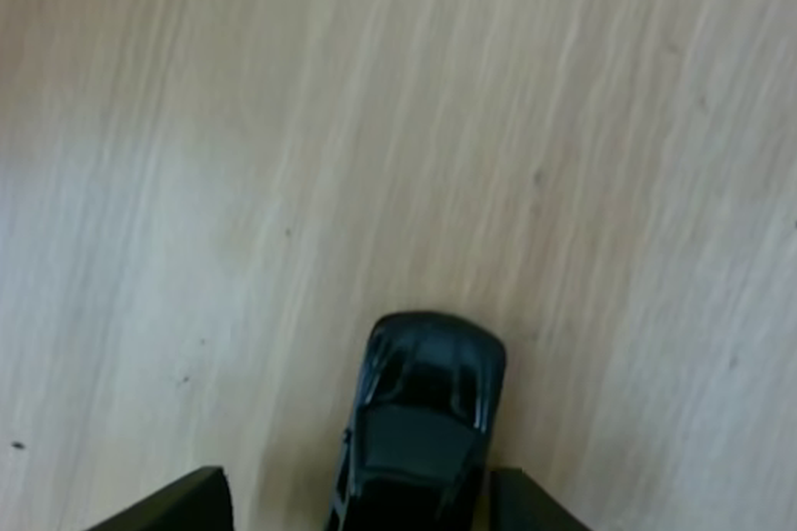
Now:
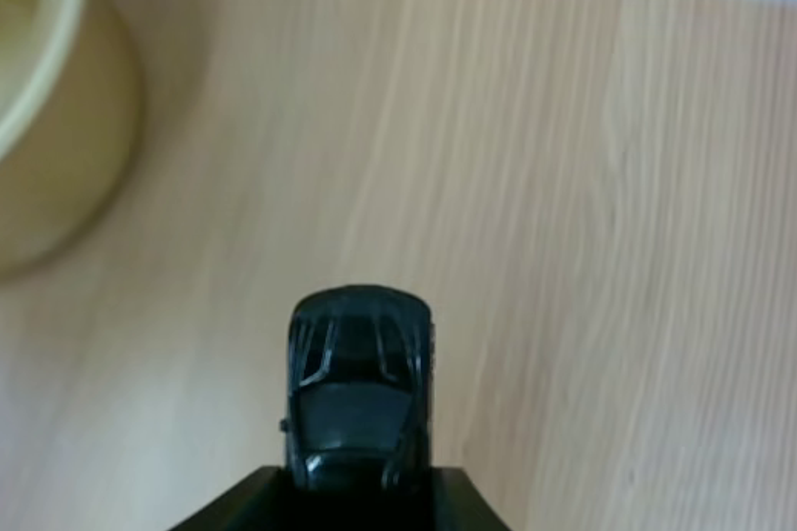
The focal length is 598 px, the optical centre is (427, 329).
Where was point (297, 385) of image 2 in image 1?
on the gripper
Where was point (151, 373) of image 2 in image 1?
[56, 66]
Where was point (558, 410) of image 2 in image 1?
[689, 118]
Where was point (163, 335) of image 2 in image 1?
[69, 4]
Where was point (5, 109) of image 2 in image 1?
out of view
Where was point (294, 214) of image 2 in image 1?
out of view
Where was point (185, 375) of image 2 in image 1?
[107, 67]
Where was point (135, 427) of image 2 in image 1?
[41, 148]
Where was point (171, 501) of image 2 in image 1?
[100, 255]
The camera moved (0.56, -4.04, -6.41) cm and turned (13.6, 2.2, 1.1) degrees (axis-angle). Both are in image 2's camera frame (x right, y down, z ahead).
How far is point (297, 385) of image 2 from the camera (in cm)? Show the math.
Same point in image 1: it moves with the camera, so can't triangulate
Depth by eye ≈ 11.0 cm
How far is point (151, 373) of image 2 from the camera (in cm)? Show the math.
Same point in image 1: (56, 66)
Lens distortion: small
Corrected for the turn = (56, 66) rotated by (-13.6, -2.2, -1.1) degrees = (48, 225)
Disparity in y = 225 - 373 = -148 px
Pixels from centre = 225 - 329 = -104 px
Depth = (focal length × move down - pixels from centre × move ahead) / disparity = (598 × (-4.04) - (-104) × (-6.41)) / (-148) = (-2415.92 - 666.64) / (-148) = -3082.56 / (-148) = 20.8 cm
